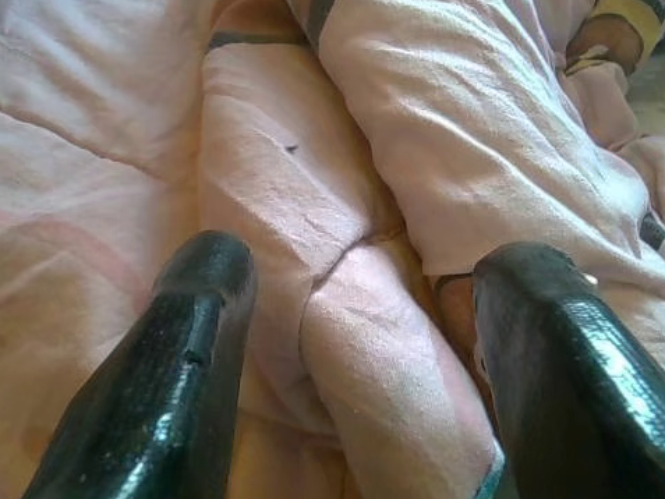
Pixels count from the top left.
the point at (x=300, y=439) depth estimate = 146 millimetres
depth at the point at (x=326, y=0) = 183 millimetres
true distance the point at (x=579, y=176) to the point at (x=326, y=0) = 97 millimetres
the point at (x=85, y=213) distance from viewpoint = 175 millimetres
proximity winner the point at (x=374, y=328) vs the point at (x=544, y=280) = the point at (x=544, y=280)
